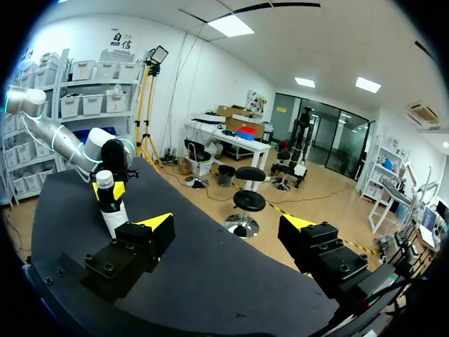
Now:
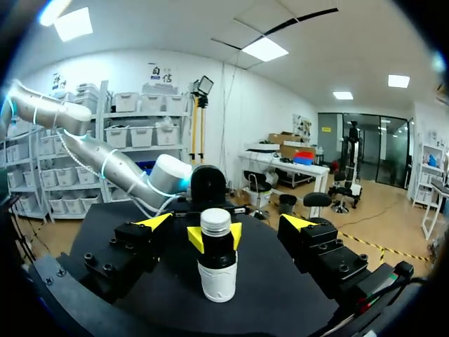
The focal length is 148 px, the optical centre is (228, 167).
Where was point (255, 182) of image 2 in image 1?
[193, 151]
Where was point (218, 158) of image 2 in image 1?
[164, 125]
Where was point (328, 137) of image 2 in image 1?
[282, 117]
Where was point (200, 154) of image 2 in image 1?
[146, 121]
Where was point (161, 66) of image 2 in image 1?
[123, 32]
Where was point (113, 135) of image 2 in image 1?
[67, 104]
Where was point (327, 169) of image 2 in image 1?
[270, 146]
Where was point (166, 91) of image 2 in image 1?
[122, 58]
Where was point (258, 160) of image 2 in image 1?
[201, 130]
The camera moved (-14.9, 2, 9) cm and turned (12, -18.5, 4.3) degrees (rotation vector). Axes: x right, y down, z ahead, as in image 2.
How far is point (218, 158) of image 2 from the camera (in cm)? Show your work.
Same point in image 1: (164, 125)
Lens distortion: too large to triangulate
Depth by eye ~ 255.3 cm
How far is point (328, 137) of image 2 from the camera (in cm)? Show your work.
Same point in image 1: (282, 117)
Lens distortion: too large to triangulate
Depth by eye ~ 400.4 cm
